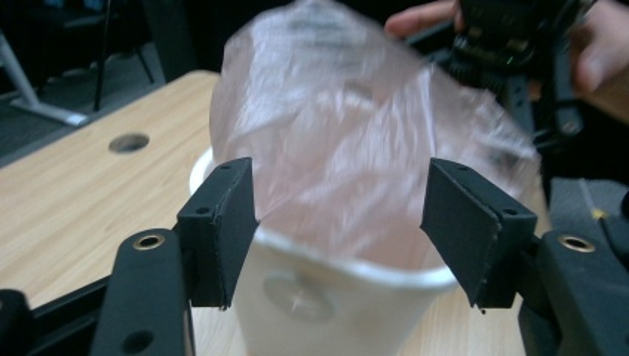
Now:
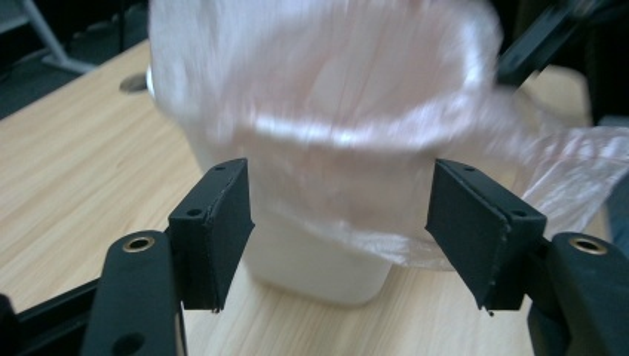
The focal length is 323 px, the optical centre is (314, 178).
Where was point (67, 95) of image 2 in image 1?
[54, 153]
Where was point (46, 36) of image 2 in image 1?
[19, 80]
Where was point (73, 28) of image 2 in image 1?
[48, 74]
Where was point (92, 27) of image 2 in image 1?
[68, 73]
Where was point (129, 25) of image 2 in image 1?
[108, 73]
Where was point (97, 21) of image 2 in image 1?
[74, 67]
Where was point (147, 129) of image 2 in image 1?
[138, 191]
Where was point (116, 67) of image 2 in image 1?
[105, 126]
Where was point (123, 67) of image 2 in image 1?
[113, 126]
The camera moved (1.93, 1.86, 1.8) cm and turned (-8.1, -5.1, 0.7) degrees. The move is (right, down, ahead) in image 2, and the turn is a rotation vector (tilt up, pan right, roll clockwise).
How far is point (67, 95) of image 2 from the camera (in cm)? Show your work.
In image 1: (54, 153)
Lens distortion: small
Corrected for the turn = (54, 153) rotated by (8.1, 5.1, -0.7) degrees = (93, 112)
Parallax in x = 93 - 67 = 26 px
Pixels from centre = 93 - 314 = -221 px
Depth = (focal length * move right - pixels from centre * move ahead) / parallax = (323 * 1.93 - (-221) * 1.8) / 26 = (623.39 - (-397.8)) / 26 = 1021.19 / 26 = 39.3 cm
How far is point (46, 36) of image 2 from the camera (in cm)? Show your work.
In image 1: (19, 80)
Lens distortion: small
Corrected for the turn = (19, 80) rotated by (8.1, 5.1, -0.7) degrees = (53, 41)
Parallax in x = 53 - 46 = 7 px, too small to triangulate
Depth: about 160.8 cm
